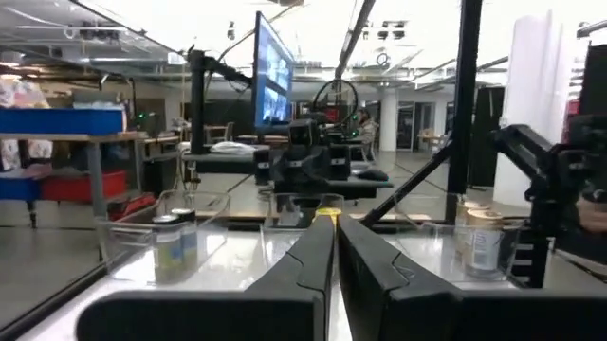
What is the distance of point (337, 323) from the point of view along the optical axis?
422 millimetres

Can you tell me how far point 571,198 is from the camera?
2.408 ft

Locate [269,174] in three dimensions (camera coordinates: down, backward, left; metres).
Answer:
(0.002, -0.573, 0.068)

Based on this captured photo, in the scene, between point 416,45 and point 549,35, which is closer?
point 549,35

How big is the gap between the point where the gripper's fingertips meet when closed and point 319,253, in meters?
0.036

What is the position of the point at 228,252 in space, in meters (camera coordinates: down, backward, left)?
(0.168, -0.653, 0.166)

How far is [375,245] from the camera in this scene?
7.9 cm

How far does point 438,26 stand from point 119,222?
551.9 cm

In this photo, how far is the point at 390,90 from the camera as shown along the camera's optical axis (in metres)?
4.836

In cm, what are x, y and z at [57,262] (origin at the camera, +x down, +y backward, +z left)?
(74.5, -252.9, 207.1)

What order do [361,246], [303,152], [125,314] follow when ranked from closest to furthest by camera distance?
[125,314]
[361,246]
[303,152]

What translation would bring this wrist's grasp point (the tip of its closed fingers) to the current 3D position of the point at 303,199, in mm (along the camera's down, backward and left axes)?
(46, -666, 15)

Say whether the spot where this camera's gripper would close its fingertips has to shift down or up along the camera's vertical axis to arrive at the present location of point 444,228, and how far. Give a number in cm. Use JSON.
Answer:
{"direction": "down", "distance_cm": 8.6}

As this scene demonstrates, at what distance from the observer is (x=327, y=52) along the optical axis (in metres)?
4.831

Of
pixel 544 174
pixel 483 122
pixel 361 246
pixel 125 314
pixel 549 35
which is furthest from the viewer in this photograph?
pixel 483 122

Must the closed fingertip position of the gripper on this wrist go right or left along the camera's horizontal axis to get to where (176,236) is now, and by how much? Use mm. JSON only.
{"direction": "left", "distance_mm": 233}

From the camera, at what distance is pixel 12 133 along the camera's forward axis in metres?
2.596

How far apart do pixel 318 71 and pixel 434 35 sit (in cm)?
195.6

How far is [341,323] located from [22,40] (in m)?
6.616

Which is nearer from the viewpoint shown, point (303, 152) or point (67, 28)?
point (303, 152)

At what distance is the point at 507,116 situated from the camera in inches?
152.54

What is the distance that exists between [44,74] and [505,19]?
6956 mm

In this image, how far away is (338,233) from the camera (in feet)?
0.300

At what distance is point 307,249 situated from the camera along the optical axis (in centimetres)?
7.6

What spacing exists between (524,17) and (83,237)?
553.4cm

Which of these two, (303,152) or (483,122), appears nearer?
(303,152)

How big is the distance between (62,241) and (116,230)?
3256mm
